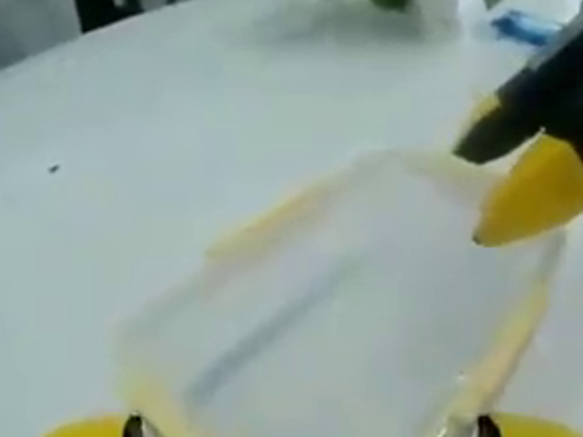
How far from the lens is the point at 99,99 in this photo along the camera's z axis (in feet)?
1.690

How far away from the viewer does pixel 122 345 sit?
0.730ft

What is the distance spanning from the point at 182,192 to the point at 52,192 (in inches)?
5.26

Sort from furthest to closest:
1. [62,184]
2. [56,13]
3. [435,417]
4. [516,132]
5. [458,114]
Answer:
1. [56,13]
2. [458,114]
3. [62,184]
4. [516,132]
5. [435,417]

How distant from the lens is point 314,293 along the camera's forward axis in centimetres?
23.9

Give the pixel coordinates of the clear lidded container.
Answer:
[340, 341]

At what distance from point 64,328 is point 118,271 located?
0.054 meters

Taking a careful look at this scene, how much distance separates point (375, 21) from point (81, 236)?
2.003 feet

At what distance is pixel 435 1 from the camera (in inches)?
22.21

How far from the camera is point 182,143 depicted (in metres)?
0.396

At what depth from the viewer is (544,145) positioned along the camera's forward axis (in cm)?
13.4

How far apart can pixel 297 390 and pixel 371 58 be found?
462 mm

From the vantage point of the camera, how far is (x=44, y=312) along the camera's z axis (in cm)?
24.6

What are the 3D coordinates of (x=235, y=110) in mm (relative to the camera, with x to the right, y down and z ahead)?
(-58, -112, 442)

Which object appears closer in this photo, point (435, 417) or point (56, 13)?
point (435, 417)

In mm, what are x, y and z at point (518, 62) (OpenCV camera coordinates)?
(313, -217, 523)

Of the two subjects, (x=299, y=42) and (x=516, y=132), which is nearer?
(x=516, y=132)

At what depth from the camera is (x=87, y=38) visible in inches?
33.42
